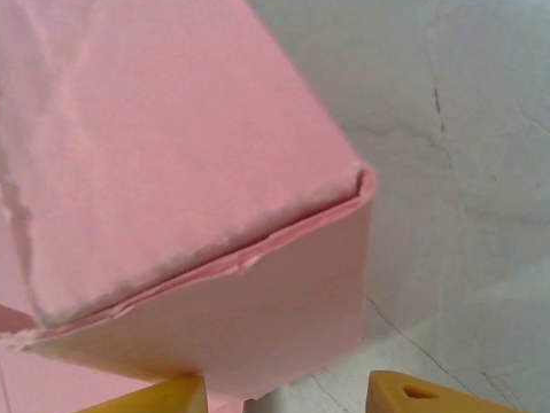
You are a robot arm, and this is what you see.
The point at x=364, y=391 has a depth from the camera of 0.14 m.
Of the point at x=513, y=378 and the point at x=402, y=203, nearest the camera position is the point at x=513, y=378.
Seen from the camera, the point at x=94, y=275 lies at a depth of 0.06 m.
